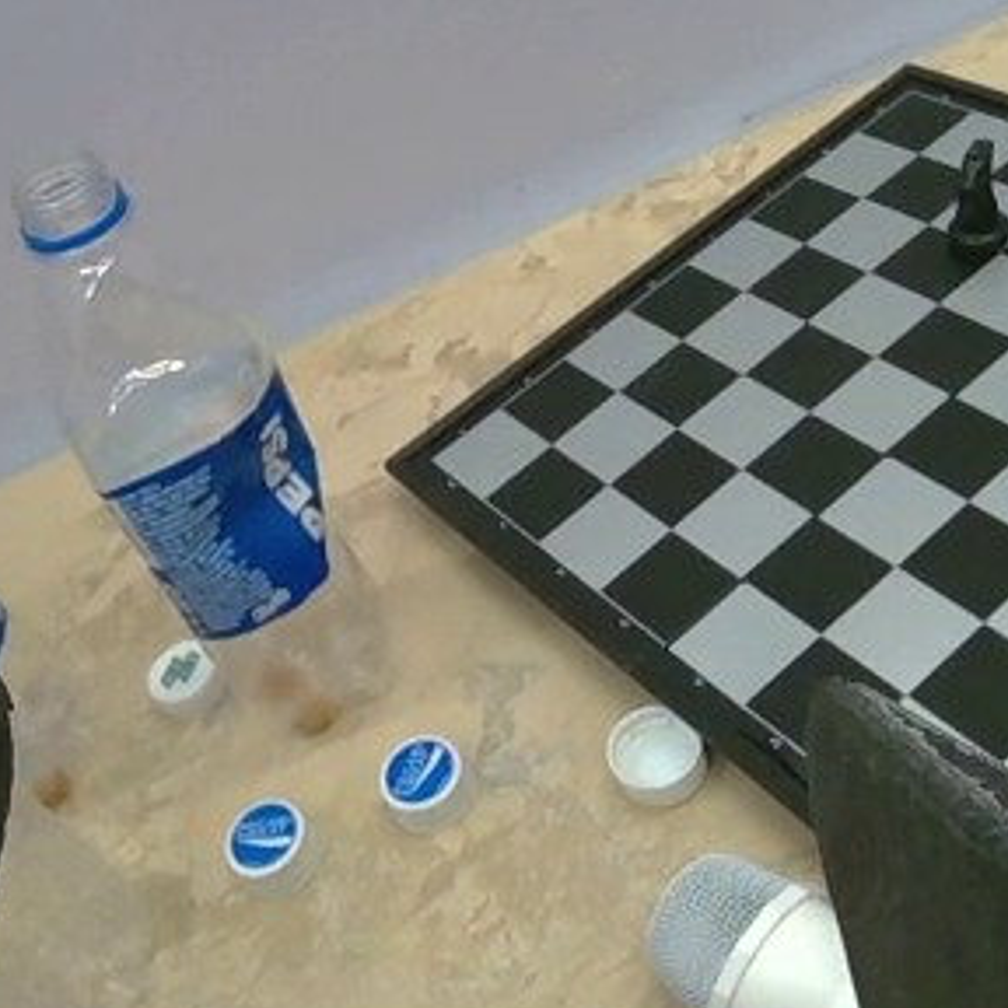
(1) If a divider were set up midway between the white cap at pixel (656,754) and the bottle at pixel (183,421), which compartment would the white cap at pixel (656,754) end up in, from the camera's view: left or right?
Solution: Right
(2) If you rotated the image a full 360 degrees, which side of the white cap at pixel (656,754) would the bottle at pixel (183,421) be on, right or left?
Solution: Left
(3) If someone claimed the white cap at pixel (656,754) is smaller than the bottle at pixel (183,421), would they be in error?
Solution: No
